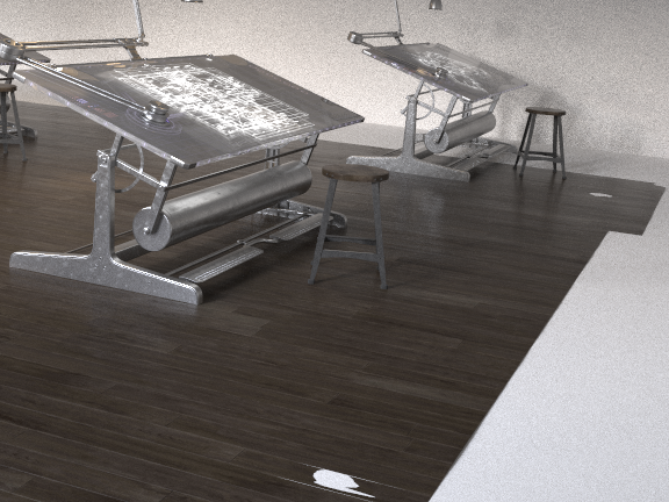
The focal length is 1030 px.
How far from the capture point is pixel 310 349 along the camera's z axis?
3.92 metres

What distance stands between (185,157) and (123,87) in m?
0.75

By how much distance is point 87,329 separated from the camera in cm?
395

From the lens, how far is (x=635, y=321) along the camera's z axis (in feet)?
15.1

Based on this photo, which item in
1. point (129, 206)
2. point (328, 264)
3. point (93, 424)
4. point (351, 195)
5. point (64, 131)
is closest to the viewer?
point (93, 424)

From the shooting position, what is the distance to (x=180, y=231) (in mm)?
4508

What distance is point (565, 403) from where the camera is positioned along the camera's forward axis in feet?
11.8

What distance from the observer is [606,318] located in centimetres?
459

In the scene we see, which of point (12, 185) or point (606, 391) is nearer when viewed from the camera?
point (606, 391)

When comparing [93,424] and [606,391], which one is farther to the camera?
[606,391]

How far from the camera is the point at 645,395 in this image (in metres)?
3.73

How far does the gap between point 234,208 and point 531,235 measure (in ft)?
6.53

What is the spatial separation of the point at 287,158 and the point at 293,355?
4.38 m

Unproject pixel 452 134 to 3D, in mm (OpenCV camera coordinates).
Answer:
(899, -892, 7828)

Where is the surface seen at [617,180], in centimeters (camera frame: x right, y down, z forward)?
(224, -56, 818)

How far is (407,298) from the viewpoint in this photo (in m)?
4.66

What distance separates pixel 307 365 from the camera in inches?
148

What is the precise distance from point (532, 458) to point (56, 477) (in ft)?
4.56

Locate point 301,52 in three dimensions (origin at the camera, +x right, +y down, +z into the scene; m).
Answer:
(-0.35, -2.09, 10.74)

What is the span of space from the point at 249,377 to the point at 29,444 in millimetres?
860

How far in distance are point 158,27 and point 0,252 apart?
690cm

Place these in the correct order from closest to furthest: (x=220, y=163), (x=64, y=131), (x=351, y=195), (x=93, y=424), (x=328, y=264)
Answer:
(x=93, y=424) < (x=328, y=264) < (x=351, y=195) < (x=220, y=163) < (x=64, y=131)

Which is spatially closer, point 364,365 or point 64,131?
point 364,365
